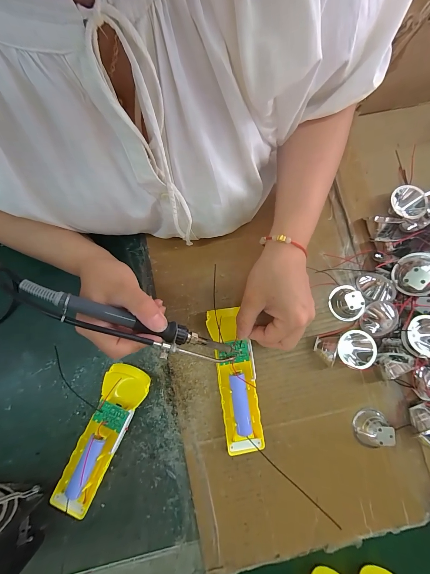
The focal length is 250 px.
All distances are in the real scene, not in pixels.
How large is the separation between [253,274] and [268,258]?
0.023m

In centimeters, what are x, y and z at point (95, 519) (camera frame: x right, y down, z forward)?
(-13.0, 25.2, 27.4)

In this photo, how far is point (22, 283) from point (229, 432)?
0.255 metres

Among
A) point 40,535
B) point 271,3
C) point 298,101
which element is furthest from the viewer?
point 40,535

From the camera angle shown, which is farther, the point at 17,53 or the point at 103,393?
the point at 103,393

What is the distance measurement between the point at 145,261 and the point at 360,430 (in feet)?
1.084

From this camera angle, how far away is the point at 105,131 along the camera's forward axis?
189 millimetres

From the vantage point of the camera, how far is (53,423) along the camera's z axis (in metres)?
0.292

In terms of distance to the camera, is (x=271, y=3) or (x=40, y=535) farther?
(x=40, y=535)

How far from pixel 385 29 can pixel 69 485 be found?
49.8 cm

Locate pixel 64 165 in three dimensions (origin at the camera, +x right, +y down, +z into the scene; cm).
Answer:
(-12.1, -9.7, 20.2)

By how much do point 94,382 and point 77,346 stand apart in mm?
49

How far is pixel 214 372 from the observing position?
308 millimetres

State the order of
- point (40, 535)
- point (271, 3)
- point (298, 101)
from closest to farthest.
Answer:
point (271, 3)
point (298, 101)
point (40, 535)

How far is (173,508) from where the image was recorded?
0.282 m

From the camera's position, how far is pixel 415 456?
0.290 metres

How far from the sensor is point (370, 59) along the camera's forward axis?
21.0 centimetres

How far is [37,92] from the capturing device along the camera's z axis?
0.162 meters

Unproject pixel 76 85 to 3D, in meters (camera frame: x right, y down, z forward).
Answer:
(-0.090, -0.131, 0.164)

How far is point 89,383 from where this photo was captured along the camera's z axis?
306mm

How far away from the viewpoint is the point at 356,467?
0.292 m

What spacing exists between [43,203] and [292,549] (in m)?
0.428
